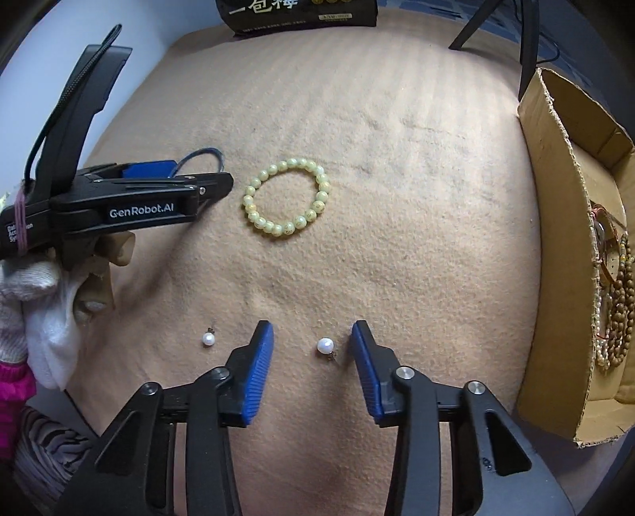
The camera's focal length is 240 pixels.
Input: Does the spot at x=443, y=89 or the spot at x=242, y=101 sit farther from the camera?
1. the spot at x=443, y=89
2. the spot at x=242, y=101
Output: 2
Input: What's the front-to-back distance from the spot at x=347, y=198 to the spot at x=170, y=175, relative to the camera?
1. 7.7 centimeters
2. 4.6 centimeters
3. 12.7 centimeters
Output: 2
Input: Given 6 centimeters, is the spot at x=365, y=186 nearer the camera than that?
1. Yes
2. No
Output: 2
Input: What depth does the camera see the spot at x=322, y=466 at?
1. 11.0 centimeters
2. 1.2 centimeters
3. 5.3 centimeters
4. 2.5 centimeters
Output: 1
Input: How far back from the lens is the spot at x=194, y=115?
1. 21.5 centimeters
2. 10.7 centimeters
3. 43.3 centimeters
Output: 1
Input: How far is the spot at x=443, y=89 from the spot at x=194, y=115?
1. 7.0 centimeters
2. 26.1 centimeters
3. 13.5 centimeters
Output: 2
